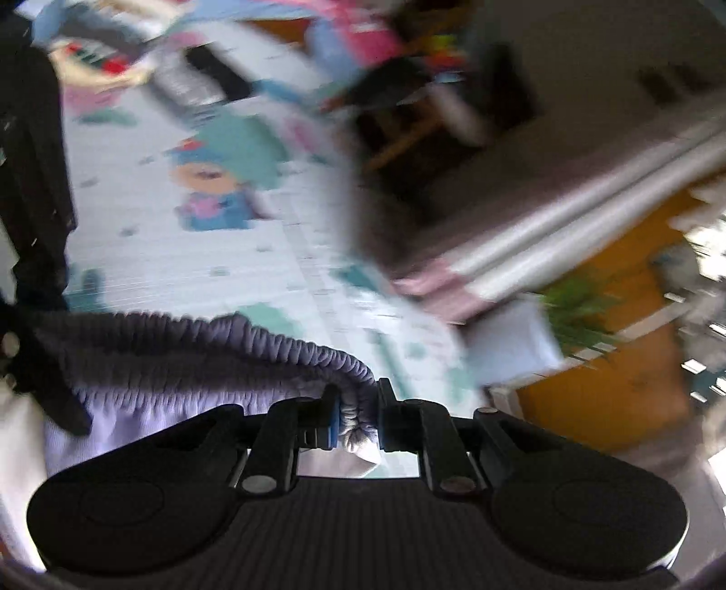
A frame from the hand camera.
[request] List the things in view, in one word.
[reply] Fabric
[request] Estimate the real-world distance between the potted plant at 544,327 and the surface at 576,178. A rough figure will do. Answer in a sentence.
[reply] It's about 620 millimetres.
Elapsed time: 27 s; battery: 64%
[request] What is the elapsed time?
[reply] The elapsed time is 27 s.
[request] What distance is the potted plant at 544,327 from the camera at? A rough figure will do. Answer in a sentence.
[reply] The potted plant at 544,327 sits about 1114 millimetres away.
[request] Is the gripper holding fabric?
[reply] Yes, the gripper is holding some fabric.
[request] Does the point at 566,226 appear deeper in the image than the surface at 368,90?
[reply] no
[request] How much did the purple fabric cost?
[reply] Can't tell from a photo.
[request] Could you check which is nearer to the camera, the surface at 509,378 or the surface at 576,178? Answer in a sentence.
[reply] The closer one is the surface at 576,178.
